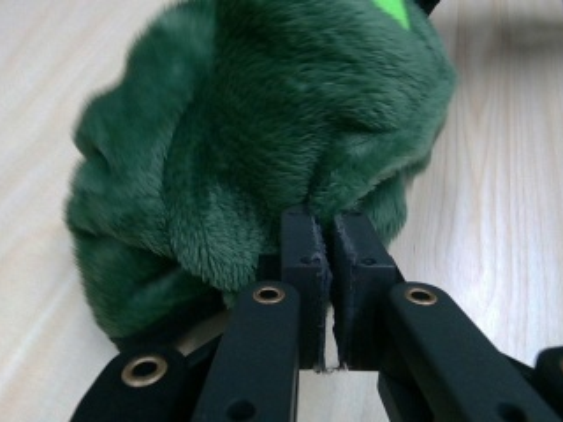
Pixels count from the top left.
Could you estimate how far the spot at (358, 380) is from the camera (cm)? No need to be exact. Just the number.
=> 13
How far apart are the spot at (358, 380) and the spot at (414, 382) in real space, point to point (cm)? No need to be exact. Just the number.
=> 7
Which sits closer to the camera, the spot at (118, 60) or the spot at (414, 382), in this frame?
=> spot at (414, 382)
Please give distance of the spot at (118, 60) from the spot at (32, 20). (in cm) No need to be exact. Just the number.
=> 9
What's the range from the camera to the spot at (219, 222) (cm)? No need to be exact. Just the number.
=> 10
